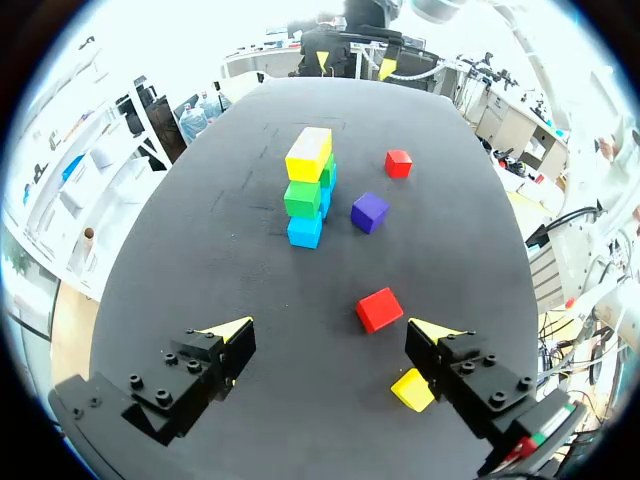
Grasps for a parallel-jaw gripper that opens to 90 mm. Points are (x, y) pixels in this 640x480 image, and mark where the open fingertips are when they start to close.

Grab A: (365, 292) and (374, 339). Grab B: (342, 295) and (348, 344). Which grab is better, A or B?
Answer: A

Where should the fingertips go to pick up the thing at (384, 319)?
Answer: [[351, 326], [399, 300]]

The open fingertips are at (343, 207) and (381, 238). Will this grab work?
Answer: No

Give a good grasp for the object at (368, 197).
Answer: [[344, 235], [393, 205]]

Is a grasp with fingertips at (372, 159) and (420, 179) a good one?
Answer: Yes

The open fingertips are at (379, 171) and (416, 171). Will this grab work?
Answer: Yes

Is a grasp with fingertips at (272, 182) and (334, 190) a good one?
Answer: Yes

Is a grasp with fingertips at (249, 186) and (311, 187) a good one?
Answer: No

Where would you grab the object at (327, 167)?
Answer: [[281, 164], [334, 188]]

